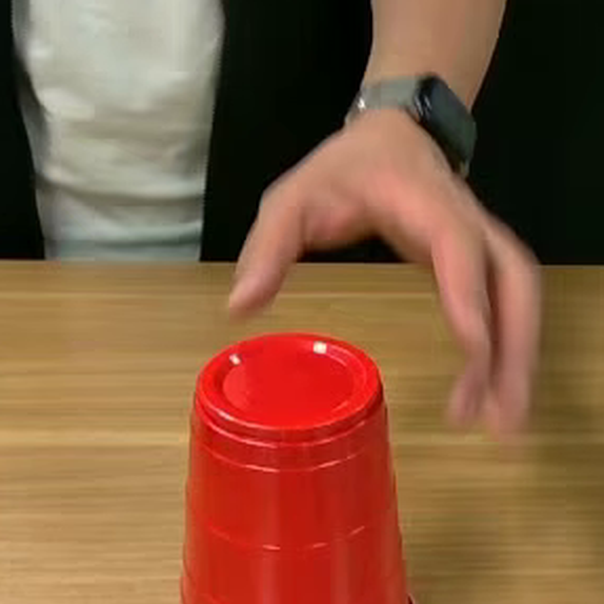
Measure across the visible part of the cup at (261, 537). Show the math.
Actual size: about 7.5 cm
Opposite edges: (186, 537), (400, 537)
Size in pixels = 400 - 186 = 214 px
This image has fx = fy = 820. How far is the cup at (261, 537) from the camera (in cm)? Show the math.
Distance = focal length * actual size / size in pixels = 820 * 7.5 / 214 = 28.7 cm
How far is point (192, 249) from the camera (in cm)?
69.7
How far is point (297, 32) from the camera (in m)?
0.628
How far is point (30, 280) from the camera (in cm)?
60.8
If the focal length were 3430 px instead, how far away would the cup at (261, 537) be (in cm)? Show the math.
Distance = focal length * actual size / size in pixels = 3430 * 7.5 / 214 = 120.2 cm
